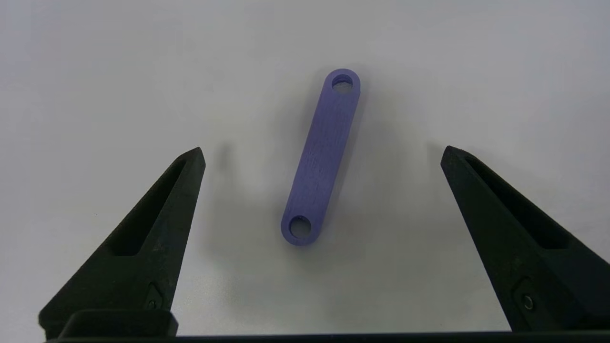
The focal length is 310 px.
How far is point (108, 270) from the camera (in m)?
0.070
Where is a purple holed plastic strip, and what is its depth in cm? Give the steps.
Location: (337, 103)
Edges: (295, 244), (348, 69)
Size in the image = sqrt((348 - 295)**2 + (244 - 69)**2) = 183 px
Physical size ~ 8.7 cm
Distance = focal length * physical size / size in the image = 310 * 8.7 / 183 = 14.7 cm
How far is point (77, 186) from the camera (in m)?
0.162
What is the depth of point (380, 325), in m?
0.130
